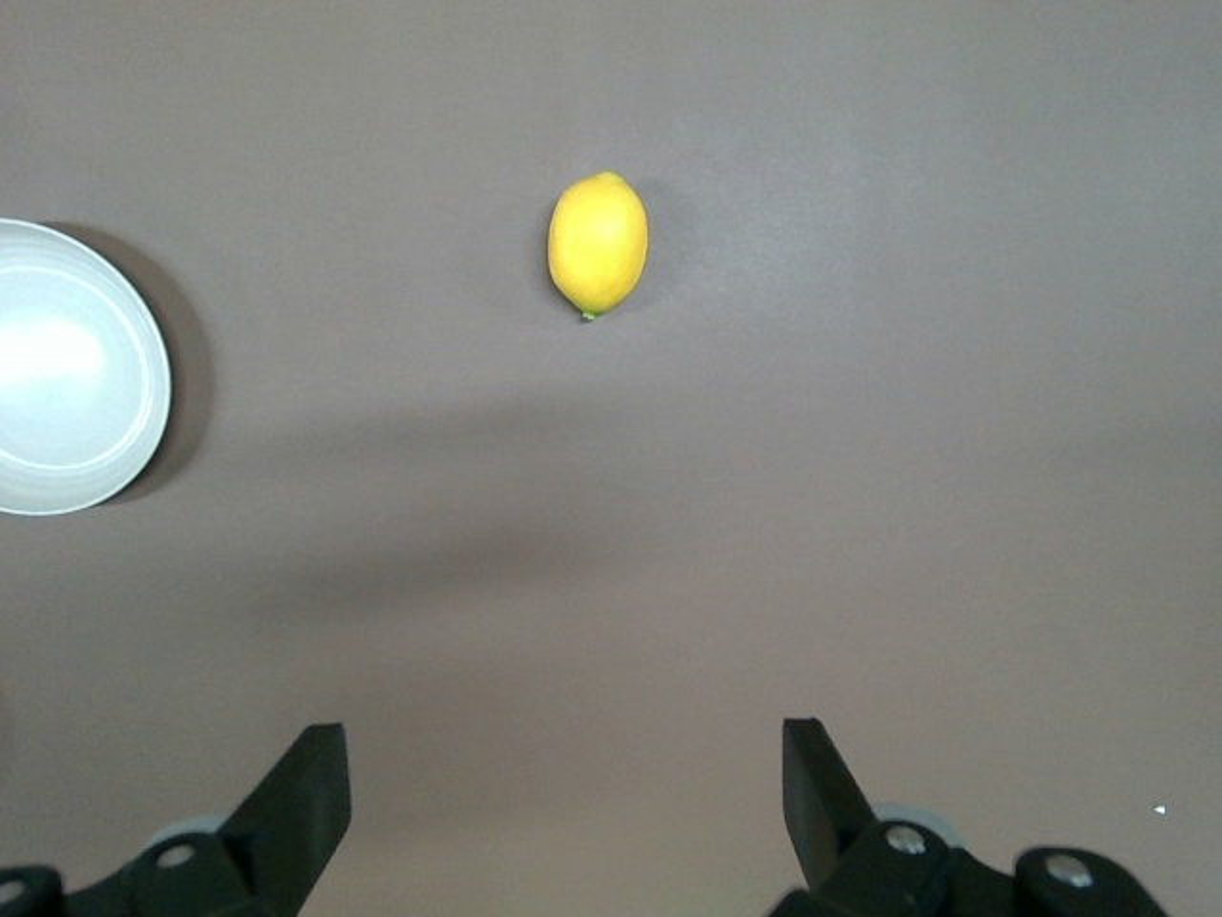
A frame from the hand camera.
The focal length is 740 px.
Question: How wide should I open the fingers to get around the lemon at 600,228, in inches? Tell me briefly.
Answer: The true width of the lemon at 600,228 is 2.4 in.

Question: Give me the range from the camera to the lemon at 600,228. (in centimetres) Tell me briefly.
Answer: Looking through the camera, the lemon at 600,228 is about 45.3 cm away.

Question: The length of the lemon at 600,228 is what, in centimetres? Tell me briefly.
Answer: At full length, the lemon at 600,228 measures close to 8.8 cm.

